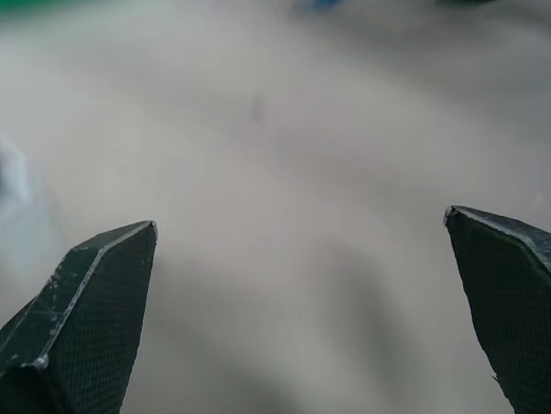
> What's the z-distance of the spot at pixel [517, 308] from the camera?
Approximately 74 mm.
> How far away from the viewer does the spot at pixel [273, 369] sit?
Approximately 115 mm.
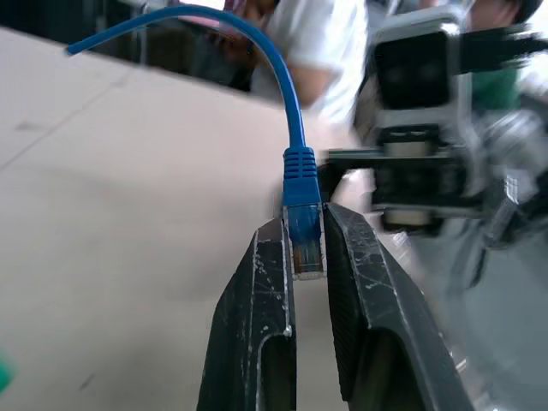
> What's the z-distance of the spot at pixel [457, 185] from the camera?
Approximately 171 mm.
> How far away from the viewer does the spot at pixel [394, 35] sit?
Approximately 163 mm.
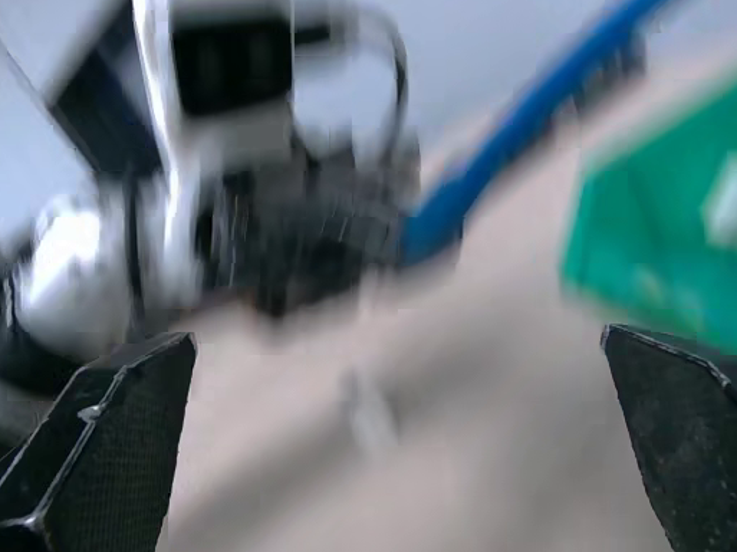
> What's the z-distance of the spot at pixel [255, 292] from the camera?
Approximately 185 mm.
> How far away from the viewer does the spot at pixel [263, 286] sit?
Approximately 185 mm.
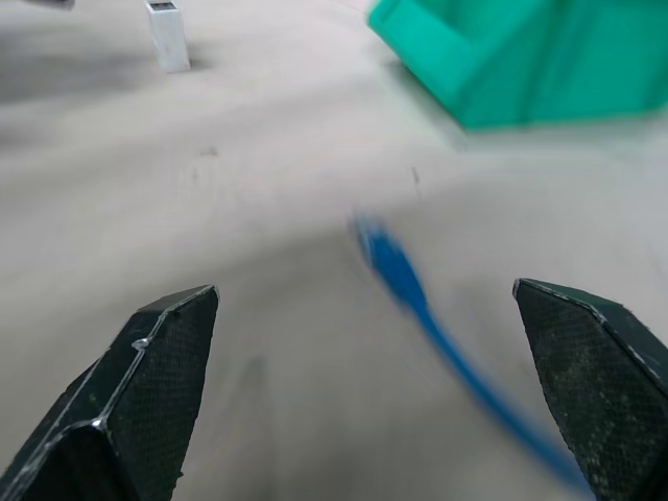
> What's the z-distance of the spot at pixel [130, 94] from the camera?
Approximately 234 mm.
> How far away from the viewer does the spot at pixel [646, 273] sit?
Approximately 143 mm.
